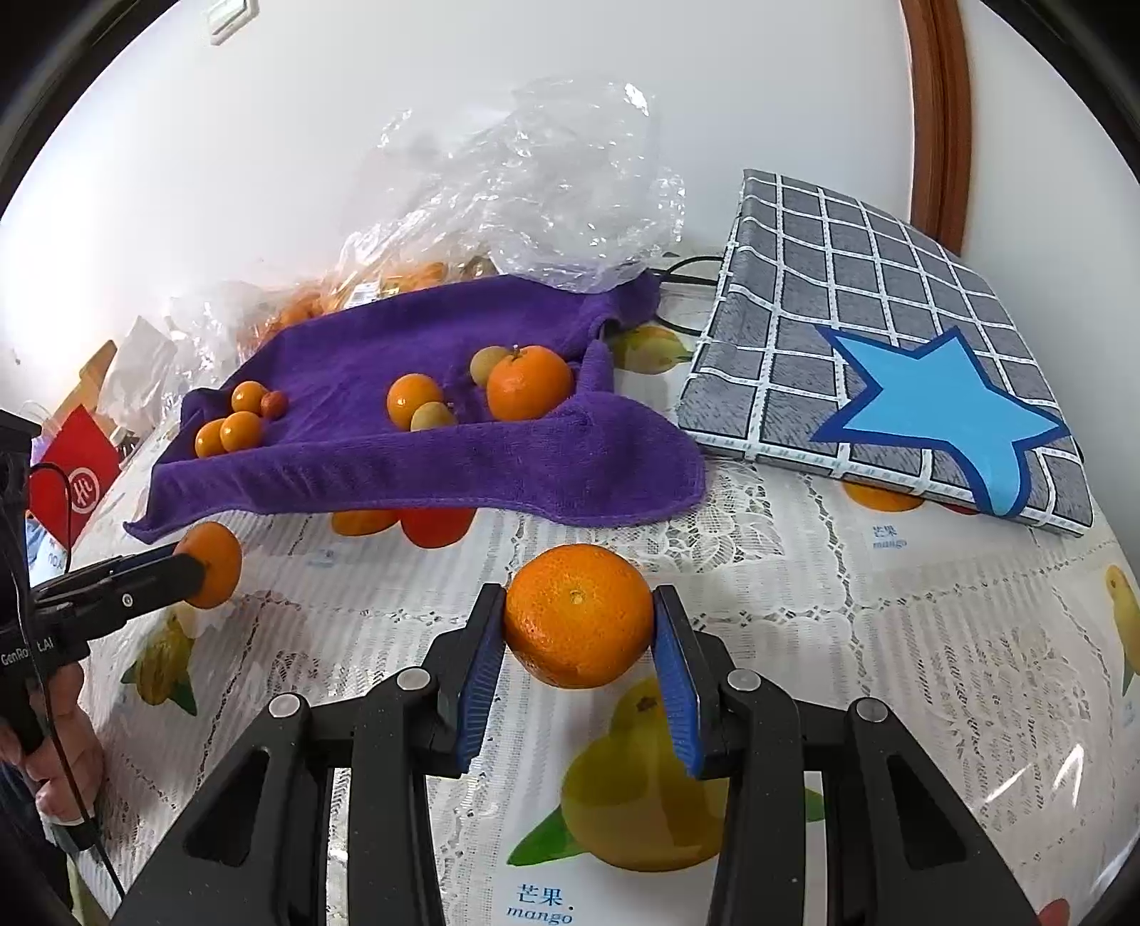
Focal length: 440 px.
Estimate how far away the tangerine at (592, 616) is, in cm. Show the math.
Real span ≈ 3.8 cm
Edges: (504, 616), (653, 616)
Apparent span = 653 − 504 = 149 px
Distance from the camera = focal length × real span / apparent span = 440 × 3.8 / 149 = 11.2 cm
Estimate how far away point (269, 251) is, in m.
0.444
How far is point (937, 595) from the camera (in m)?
0.119
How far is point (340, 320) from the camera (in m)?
0.339
